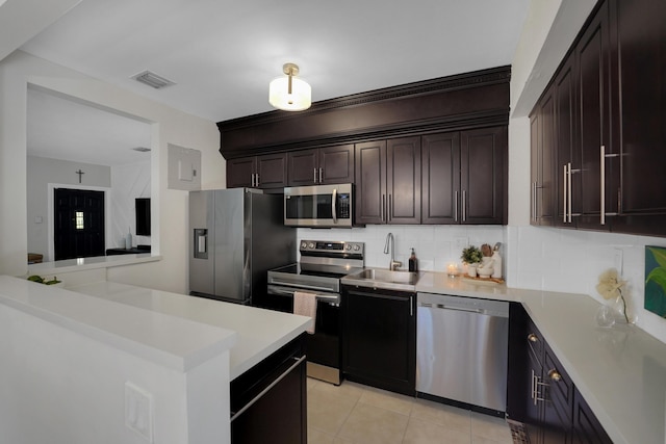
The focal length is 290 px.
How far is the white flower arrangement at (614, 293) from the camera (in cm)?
148.7
